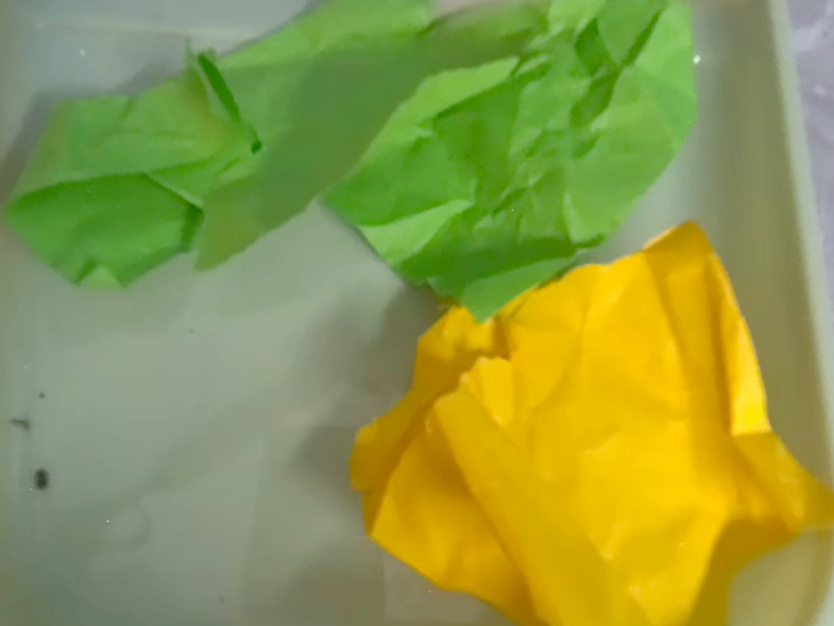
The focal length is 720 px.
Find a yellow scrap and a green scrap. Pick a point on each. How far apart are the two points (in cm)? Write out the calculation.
Yellow scrap: pixel (576, 437), depth ≈ 9.1 cm
Green scrap: pixel (510, 161), depth ≈ 10.3 cm
Difference across the image ≈ 3.6 cm
Depth difference = 10.3 - 9.1 = 1.2 cm
Total distance = √(difference across the image² + depth difference²) = √(3.6² + 1.2²) = 3.8 cm
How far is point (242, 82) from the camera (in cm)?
11.2
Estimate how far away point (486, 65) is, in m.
0.101
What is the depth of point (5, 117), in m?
0.112
